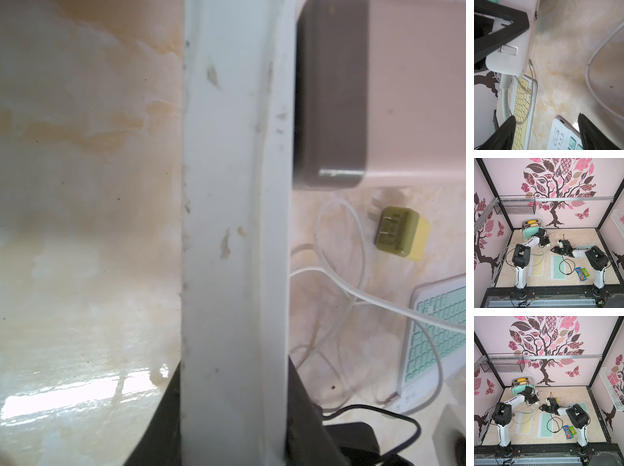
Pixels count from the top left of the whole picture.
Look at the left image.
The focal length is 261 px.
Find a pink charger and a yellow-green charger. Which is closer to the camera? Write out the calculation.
Pink charger: pixel (420, 88), depth ≈ 6.0 cm
Yellow-green charger: pixel (399, 232), depth ≈ 23.8 cm
Depths: 6.0 < 23.8
Closer to the camera: pink charger
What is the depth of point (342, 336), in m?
0.250
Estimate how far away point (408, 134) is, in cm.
6.1
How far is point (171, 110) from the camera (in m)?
0.135
